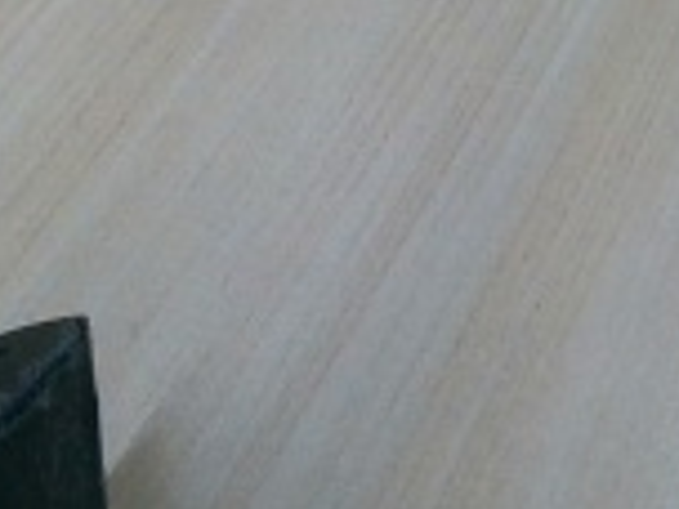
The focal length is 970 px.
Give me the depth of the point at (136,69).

0.136 m.

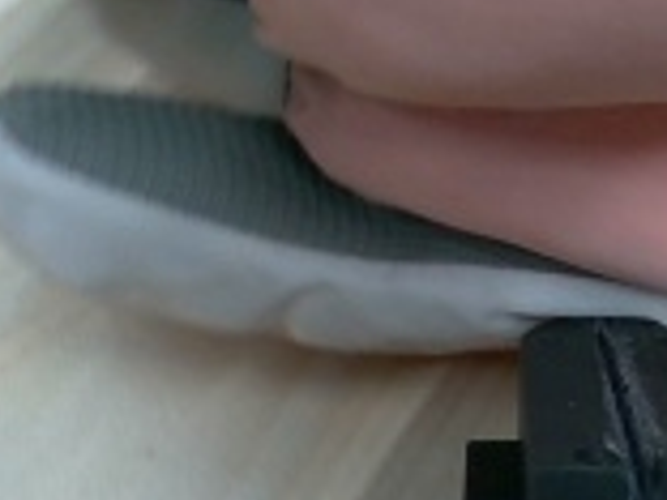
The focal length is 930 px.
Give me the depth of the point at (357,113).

0.094 m.

